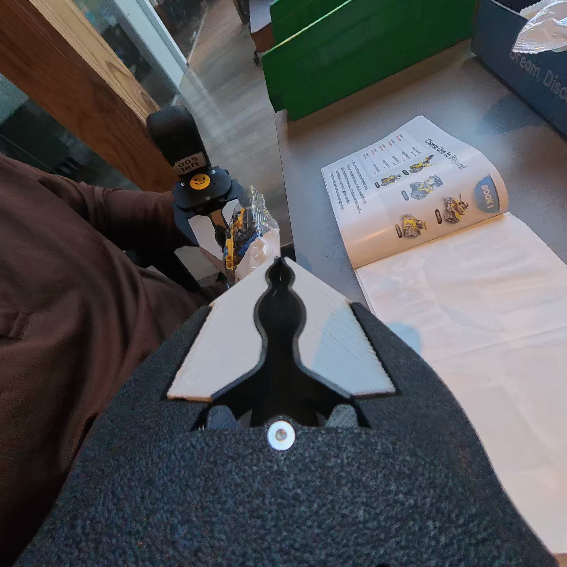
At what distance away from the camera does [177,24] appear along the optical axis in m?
4.547

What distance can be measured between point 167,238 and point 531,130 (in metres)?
0.494

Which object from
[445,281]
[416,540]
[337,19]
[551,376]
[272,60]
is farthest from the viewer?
[272,60]

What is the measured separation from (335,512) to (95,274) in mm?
347

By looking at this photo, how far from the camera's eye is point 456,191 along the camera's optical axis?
0.640 feet

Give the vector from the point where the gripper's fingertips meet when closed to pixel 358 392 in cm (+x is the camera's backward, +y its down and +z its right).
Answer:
(8.8, 4.4, 2.1)

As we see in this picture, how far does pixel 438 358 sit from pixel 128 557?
195mm

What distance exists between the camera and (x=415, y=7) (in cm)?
28.8

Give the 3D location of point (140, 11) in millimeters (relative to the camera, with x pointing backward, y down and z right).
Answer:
(-3372, -3861, -2028)

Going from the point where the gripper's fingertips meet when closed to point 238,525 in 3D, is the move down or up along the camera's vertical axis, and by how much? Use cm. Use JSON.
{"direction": "down", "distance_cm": 5.5}

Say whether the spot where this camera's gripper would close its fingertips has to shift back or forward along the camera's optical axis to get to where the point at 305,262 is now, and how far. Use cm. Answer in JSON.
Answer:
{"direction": "forward", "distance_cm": 11.7}

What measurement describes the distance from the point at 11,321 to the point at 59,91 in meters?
0.671

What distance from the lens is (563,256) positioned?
173 mm

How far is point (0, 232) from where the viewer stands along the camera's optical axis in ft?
0.770

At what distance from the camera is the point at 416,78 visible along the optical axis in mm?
324

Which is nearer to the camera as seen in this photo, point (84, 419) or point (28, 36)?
point (84, 419)

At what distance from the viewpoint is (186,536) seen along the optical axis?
0.039 m

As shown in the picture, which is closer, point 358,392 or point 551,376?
point 358,392

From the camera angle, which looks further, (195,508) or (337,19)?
(337,19)

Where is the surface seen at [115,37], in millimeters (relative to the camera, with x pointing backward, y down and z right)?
(-3085, -3196, -2177)

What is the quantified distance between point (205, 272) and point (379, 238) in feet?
4.321

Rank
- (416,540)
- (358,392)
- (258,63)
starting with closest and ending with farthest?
(416,540) → (358,392) → (258,63)

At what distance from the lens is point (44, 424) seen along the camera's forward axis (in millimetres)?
199

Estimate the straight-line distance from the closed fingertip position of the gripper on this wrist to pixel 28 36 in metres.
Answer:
0.797

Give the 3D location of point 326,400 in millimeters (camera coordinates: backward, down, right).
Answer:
(-69, 34, 12)

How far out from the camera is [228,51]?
334.1 cm

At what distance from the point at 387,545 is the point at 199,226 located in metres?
0.290
